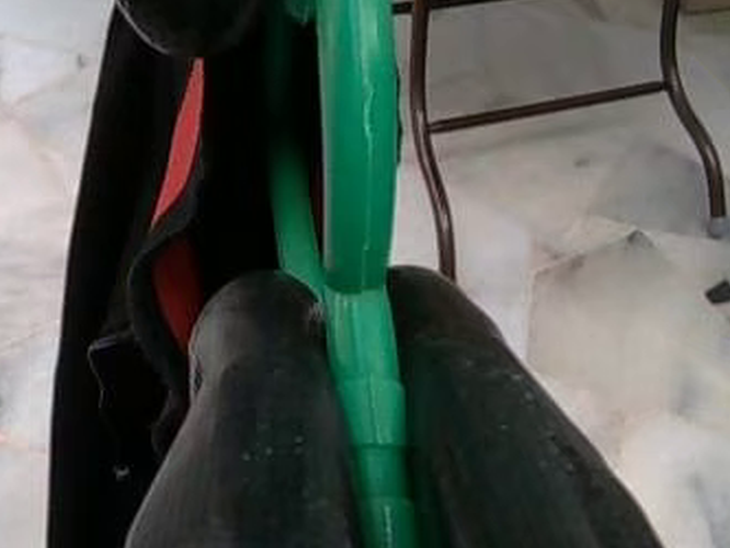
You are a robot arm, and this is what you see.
Range to pixel x=347, y=172? In cm, please. Answer: Approximately 7.5 cm.
what's the real distance pixel x=27, y=382 to pixel x=597, y=229
In cm, please. Answer: Looks like 78.9 cm.
What's farther from the viewpoint: pixel x=597, y=229 or pixel x=391, y=393? Answer: Pixel x=597, y=229 is further.
Depth reading at pixel x=27, y=382? In cm, please. Answer: Close to 92.9 cm.
Estimate the distance from the camera to pixel x=689, y=360. In cm, please. Answer: Approximately 115.4 cm.
Determine whether pixel x=685, y=218 is positioned at a distance of less than 70 cm from the camera. Write 1 for yes and 0 for no. Answer: 0
What is the distance between the camera and pixel x=687, y=121? In cm, please. Answer: Roughly 129.9 cm.
